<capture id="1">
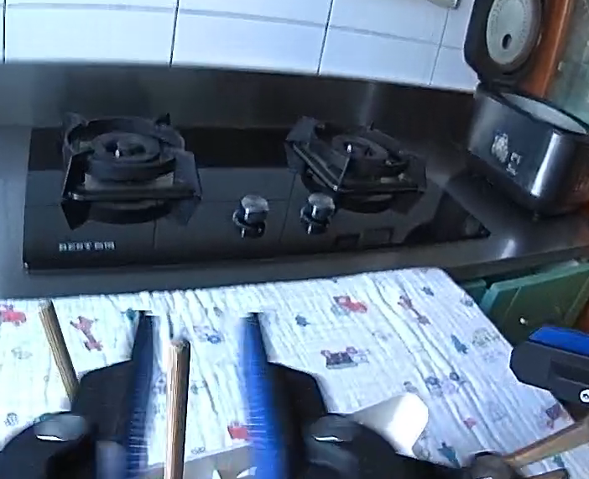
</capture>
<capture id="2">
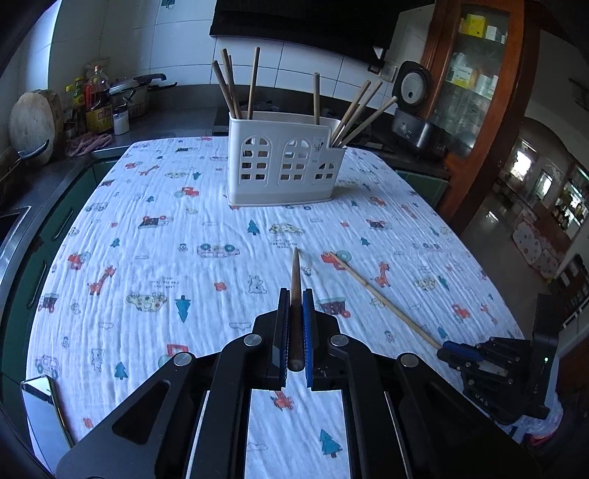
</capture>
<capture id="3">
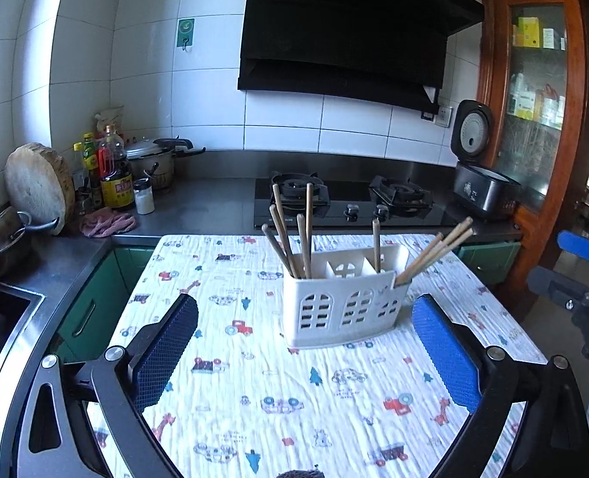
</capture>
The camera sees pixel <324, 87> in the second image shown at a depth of 1.02 m.
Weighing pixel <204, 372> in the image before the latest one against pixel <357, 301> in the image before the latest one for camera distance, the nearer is pixel <204, 372> in the image before the latest one.
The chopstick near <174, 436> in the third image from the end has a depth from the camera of 0.17 m.
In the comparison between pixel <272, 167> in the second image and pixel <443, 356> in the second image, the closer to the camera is pixel <443, 356> in the second image.
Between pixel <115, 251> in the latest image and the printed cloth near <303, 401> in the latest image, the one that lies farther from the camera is pixel <115, 251> in the latest image.
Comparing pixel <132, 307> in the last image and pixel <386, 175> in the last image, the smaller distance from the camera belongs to pixel <132, 307> in the last image.
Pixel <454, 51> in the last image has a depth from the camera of 0.91 m.
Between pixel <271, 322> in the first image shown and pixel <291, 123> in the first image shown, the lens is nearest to pixel <271, 322> in the first image shown.
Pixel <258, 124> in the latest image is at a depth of 1.05 m.
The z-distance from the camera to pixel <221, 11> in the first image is 0.93 m.
